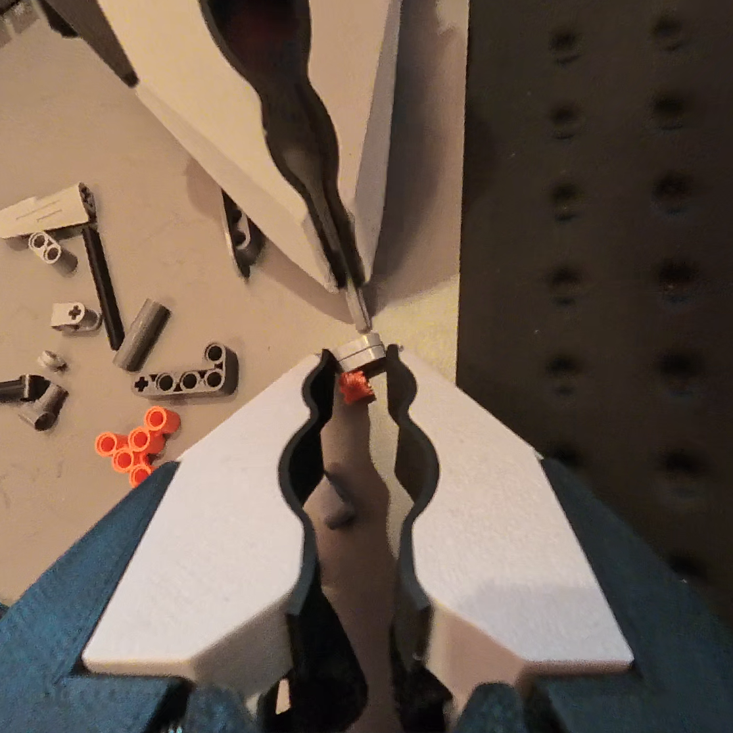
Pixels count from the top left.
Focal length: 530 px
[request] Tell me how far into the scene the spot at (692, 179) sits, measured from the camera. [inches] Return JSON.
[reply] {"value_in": 5.1}
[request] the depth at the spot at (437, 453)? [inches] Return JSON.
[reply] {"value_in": 3.7}
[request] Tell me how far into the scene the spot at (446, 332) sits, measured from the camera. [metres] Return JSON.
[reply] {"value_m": 0.154}
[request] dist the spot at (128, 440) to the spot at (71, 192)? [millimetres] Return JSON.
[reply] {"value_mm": 92}
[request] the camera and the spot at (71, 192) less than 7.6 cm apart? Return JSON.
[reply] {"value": false}
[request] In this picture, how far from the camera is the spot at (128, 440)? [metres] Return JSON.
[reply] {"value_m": 0.158}
